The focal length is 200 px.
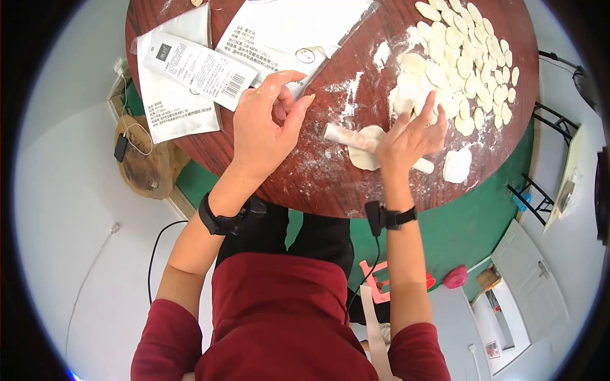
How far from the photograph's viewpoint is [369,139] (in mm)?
337

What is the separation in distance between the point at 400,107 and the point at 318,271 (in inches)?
15.45

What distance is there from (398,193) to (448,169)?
217mm

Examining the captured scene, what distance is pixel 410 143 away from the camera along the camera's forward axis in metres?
0.291

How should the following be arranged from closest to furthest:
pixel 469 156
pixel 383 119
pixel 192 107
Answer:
pixel 192 107 < pixel 383 119 < pixel 469 156

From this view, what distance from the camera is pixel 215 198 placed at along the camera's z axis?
0.241 metres

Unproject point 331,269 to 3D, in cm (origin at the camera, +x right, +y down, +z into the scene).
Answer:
(4.2, 18.4, 46.5)

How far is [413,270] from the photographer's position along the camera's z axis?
0.972 ft

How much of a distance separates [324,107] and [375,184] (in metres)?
0.207

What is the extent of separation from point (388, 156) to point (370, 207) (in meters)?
0.111

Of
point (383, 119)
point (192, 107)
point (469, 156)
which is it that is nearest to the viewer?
point (192, 107)

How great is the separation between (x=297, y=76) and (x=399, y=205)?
0.265 m

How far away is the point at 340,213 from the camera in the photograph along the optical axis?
0.477 m

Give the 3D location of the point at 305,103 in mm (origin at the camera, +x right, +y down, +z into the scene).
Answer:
(-11, -112, 217)

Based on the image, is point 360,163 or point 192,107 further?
point 360,163

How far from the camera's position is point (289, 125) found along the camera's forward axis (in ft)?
0.720

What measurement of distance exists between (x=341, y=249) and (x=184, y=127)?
47.9 cm

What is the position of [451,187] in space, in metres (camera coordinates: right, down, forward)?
(0.375, -0.024, 0.443)

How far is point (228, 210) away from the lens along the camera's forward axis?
0.244 meters

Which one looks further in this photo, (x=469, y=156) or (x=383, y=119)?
(x=469, y=156)

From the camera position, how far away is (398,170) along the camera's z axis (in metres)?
0.317

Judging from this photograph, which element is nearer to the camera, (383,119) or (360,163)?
(383,119)

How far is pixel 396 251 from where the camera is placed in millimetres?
322
